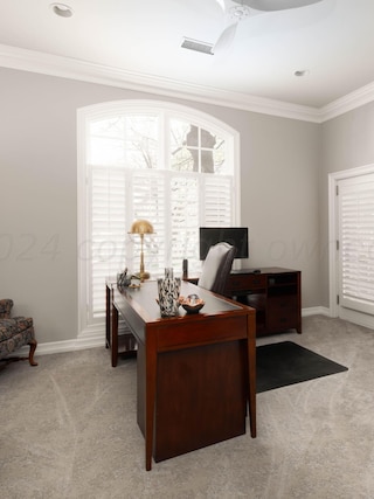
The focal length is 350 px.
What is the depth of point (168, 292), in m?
2.04
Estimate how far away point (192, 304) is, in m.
2.02
